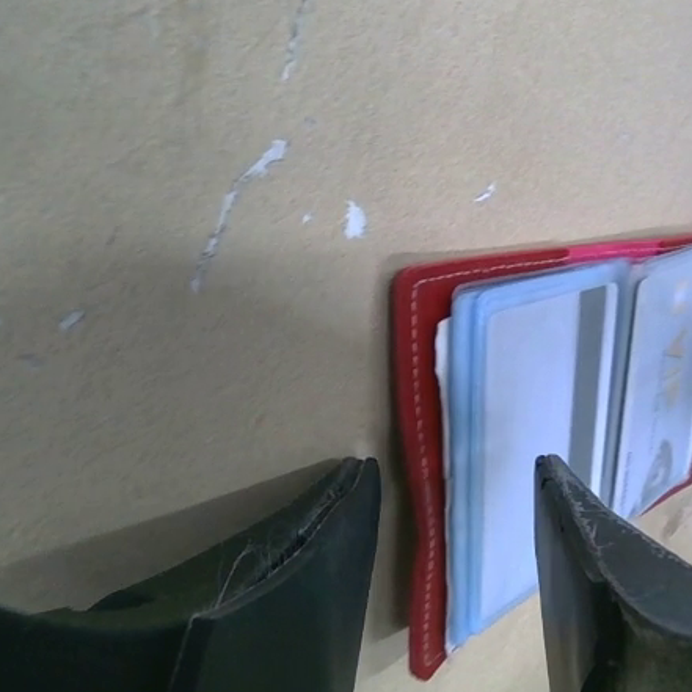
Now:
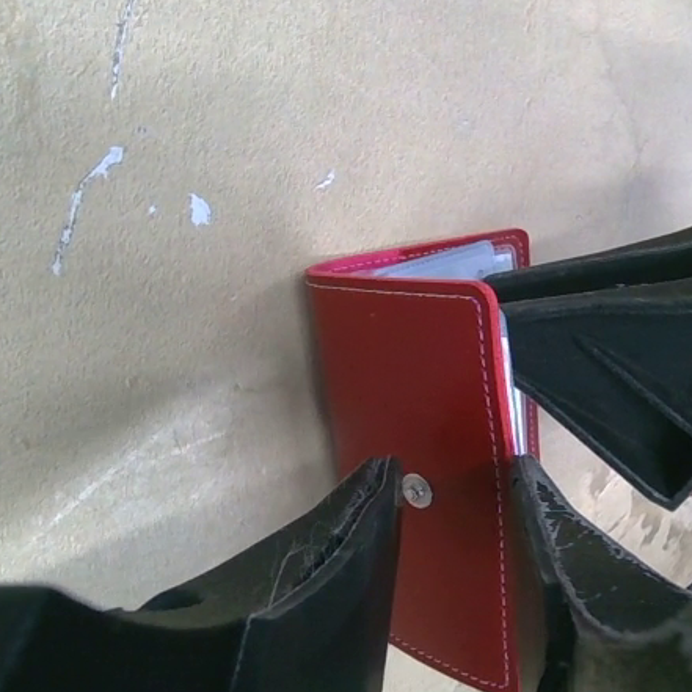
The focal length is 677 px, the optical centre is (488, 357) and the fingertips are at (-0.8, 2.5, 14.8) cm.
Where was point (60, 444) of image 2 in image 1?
[173, 493]
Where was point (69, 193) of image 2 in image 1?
[222, 194]
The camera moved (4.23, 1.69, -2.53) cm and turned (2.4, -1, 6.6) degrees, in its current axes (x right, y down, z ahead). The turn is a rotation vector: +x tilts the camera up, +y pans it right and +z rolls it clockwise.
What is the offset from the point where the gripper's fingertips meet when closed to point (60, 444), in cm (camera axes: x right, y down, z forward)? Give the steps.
Same point in image 1: (173, 493)
Lens distortion: small
Corrected for the turn = (173, 493) rotated by (-2.4, 1, -6.6) degrees = (203, 556)
Parallax in x = 203 − 60 = 143 px
Pixels from centre = 203 − 488 = -285 px
Depth = (focal length × move right − pixels from centre × move ahead) ÷ parallax = (677 × 4.23 − (-285) × (-2.53)) ÷ 143 = (2863.71 − 721.05) ÷ 143 = 2142.66 ÷ 143 = 15.0 cm
Right of the camera = (x − centre x) × depth ÷ focal length = (60 − 488) × 15.0 ÷ 677 = -9.5 cm
Down from the camera = (y − centre y) × depth ÷ focal length = (444 − 357) × 15.0 ÷ 677 = 1.9 cm
From the fingertips = (right, down, depth) − fingertips = (-9.5, 1.9, 15.0) − (-0.8, 2.5, 14.8) = (-8.7, -0.6, 0.2) cm
Would the fingertips close on that exact spot? no
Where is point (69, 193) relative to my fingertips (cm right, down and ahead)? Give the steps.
Same point in image 1: (222, 194)
Lens distortion: small
Corrected for the turn = (222, 194) rotated by (-2.4, 1, -6.6) degrees = (223, 255)
Parallax in x = 223 − 69 = 154 px
Pixels from centre = 223 − 488 = -265 px
Depth = (focal length × move right − pixels from centre × move ahead) ÷ parallax = (677 × 4.23 − (-265) × (-2.53)) ÷ 154 = (2863.71 − 670.45) ÷ 154 = 2193.26 ÷ 154 = 14.2 cm
Right of the camera = (x − centre x) × depth ÷ focal length = (69 − 488) × 14.2 ÷ 677 = -8.8 cm
Down from the camera = (y − centre y) × depth ÷ focal length = (193 − 357) × 14.2 ÷ 677 = -3.4 cm
From the fingertips = (right, down, depth) − fingertips = (-8.8, -3.4, 14.2) − (-0.8, 2.5, 14.8) = (-8.0, -5.9, -0.6) cm
Would the fingertips close on that exact spot? no
